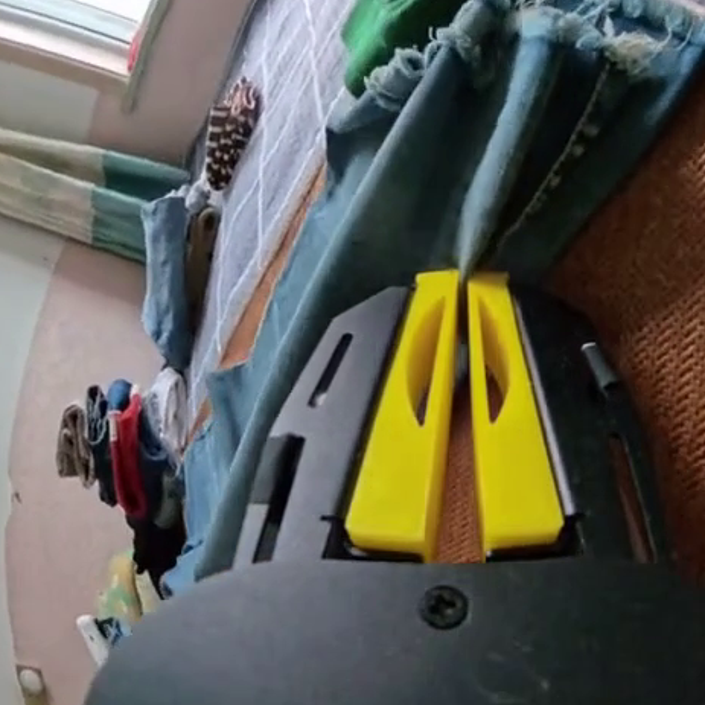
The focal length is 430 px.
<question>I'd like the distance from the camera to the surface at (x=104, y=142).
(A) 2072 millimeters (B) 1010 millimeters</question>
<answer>A</answer>
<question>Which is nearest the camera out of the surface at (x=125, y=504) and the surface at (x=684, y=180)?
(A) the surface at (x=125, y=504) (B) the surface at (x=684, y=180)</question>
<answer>B</answer>
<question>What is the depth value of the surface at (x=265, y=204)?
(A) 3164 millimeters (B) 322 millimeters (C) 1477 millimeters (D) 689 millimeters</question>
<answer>D</answer>
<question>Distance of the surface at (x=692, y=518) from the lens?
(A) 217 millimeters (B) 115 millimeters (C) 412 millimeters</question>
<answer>B</answer>
